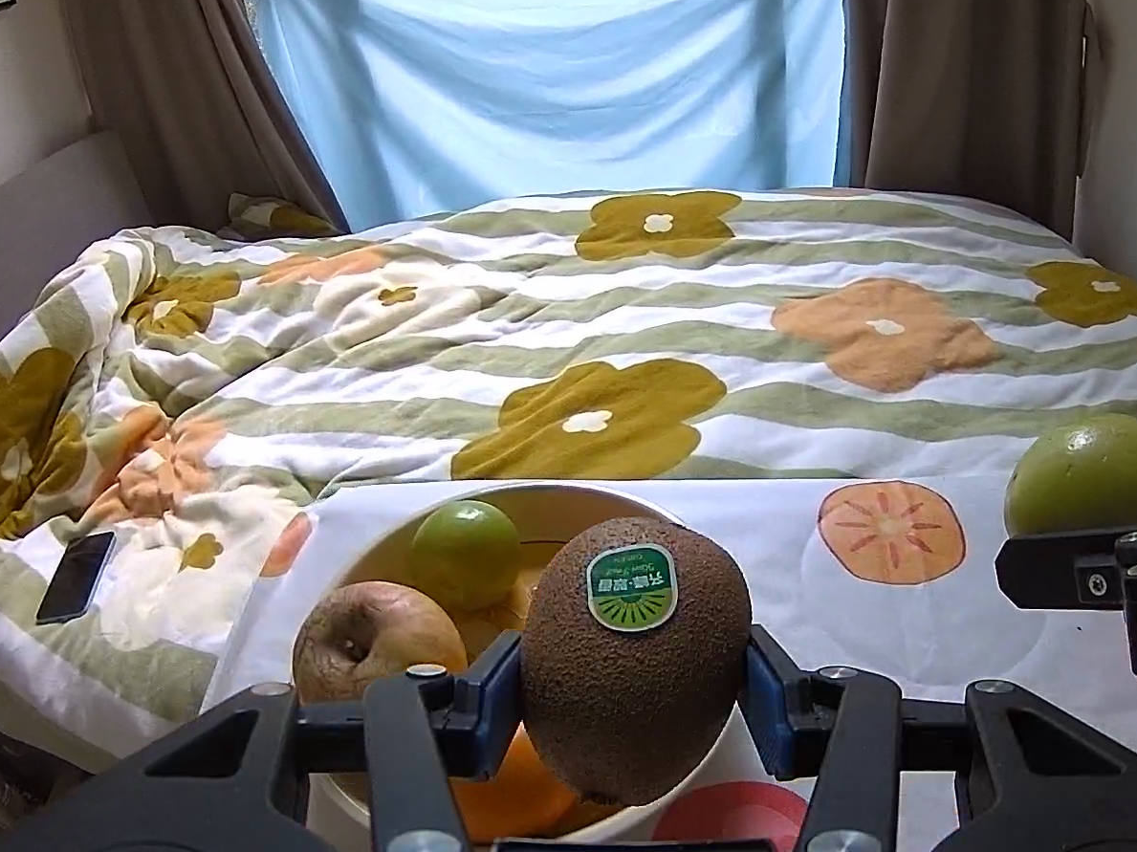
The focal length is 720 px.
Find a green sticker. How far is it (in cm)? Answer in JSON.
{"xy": [633, 585], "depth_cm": 13.2}
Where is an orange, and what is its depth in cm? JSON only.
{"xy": [887, 534], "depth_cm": 36.1}
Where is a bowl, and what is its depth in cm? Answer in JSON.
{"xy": [548, 515], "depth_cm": 35.8}
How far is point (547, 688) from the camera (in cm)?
12.7
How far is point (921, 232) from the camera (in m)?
1.046
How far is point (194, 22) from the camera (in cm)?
107.8
